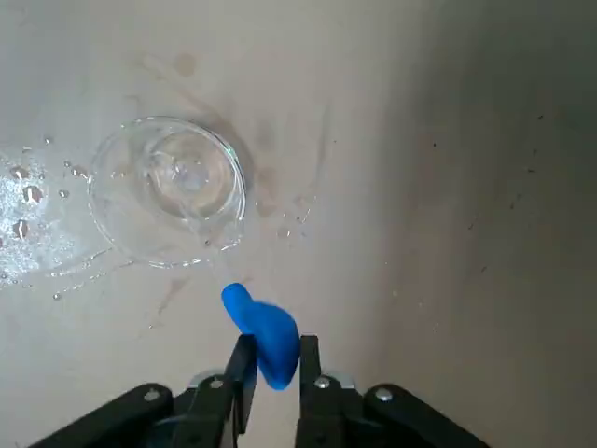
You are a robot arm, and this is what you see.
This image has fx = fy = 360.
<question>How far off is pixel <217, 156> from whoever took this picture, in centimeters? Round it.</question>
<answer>roughly 33 centimeters</answer>
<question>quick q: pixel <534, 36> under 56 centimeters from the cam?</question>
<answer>yes</answer>
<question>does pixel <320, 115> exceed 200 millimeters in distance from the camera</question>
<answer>yes</answer>
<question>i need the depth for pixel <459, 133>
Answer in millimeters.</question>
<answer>roughly 364 millimeters</answer>
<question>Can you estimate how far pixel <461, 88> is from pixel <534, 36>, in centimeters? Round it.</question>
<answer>roughly 9 centimeters</answer>
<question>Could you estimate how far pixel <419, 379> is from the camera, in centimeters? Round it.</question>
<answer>roughly 43 centimeters</answer>
